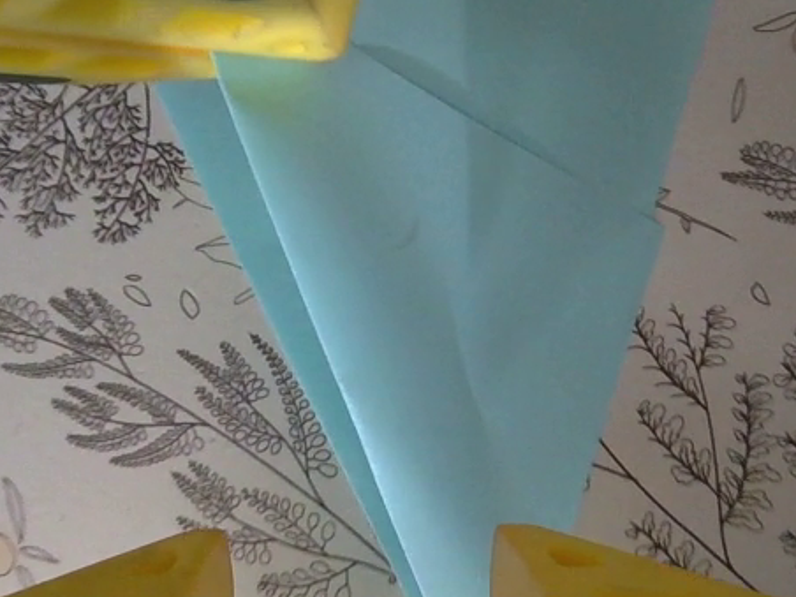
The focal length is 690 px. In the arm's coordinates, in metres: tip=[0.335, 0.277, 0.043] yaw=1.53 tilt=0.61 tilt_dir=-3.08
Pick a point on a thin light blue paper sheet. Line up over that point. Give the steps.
Thin light blue paper sheet: at (432, 198)
Going straight down, the gripper lands at: (372, 528)
Error right in the image ≈ 0.013 m
Error up in the image ≈ 0.058 m
Image right, in the arm's axes = (cos(yaw), sin(yaw)) = (cos(1.53), sin(1.53)) = (0.041, 0.999)
Image up, in the arm's axes = (-sin(yaw), cos(yaw)) = (-0.999, 0.041)
Move = error right * image right + error up * image up = 0.013 * (0.041, 0.999) + 0.058 * (-0.999, 0.041) = (-0.057, 0.015) m
Goal = tip + move = (0.335, 0.277) + (-0.057, 0.015) = (0.278, 0.292) m
Distance to move = sqrt((-0.057)^2 + 0.015^2) = 0.059 m
Already lined up (within 0.02 m)? 0.059 >= 0.02, so no
